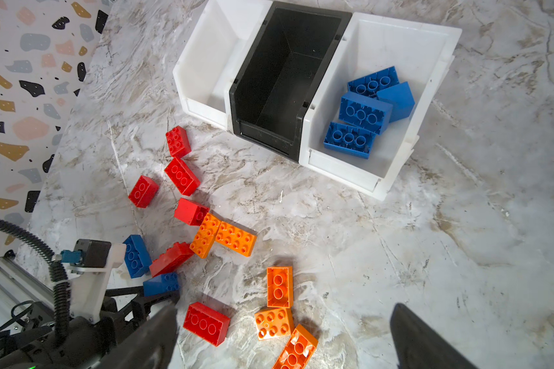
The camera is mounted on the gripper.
Q1. what's the side-to-side gap from the fingers to the blue brick @ (x=138, y=261)
[millimetres]
A1. left: 251

Q2. Quick one: is the blue lego @ (x=348, y=139) leftward of the tool tip? (yes/no)
A2. no

Q3. What is the separation between the fingertips and the orange brick @ (x=274, y=320) (millimetres)? Digits only.
A3. 224

